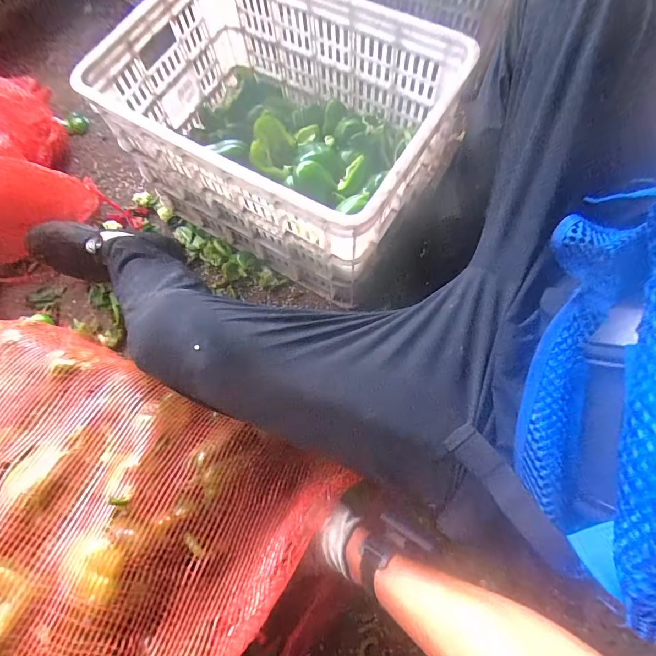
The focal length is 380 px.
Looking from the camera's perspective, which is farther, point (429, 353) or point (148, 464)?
point (148, 464)

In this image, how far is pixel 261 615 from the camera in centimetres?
39.3

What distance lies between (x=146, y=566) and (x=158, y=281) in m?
0.33

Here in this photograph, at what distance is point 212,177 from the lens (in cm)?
55.8

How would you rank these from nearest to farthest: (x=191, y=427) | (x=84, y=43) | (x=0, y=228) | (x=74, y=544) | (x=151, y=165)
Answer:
(x=74, y=544) < (x=191, y=427) < (x=151, y=165) < (x=0, y=228) < (x=84, y=43)

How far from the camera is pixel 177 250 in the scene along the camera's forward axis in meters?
0.74

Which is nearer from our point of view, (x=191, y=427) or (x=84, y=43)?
(x=191, y=427)

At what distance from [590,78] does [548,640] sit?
540 millimetres

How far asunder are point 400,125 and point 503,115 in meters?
0.26

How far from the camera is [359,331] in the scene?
16.09 inches

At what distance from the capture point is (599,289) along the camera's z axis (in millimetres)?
337

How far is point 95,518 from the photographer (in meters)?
0.40

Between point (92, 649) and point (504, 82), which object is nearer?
point (92, 649)

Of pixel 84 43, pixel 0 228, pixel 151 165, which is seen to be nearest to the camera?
pixel 151 165

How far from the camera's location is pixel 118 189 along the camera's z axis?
813 millimetres

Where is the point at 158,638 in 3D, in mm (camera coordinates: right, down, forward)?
(-170, 310, 368)

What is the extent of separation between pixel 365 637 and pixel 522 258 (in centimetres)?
58.4

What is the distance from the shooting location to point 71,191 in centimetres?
73.9

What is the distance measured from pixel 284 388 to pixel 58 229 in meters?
0.61

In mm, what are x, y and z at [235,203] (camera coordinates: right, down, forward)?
(-145, -193, 587)

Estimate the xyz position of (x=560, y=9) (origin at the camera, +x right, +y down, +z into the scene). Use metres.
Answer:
(0.253, -0.348, 0.426)

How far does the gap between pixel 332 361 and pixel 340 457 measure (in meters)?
0.10

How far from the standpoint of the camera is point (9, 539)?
1.242 feet
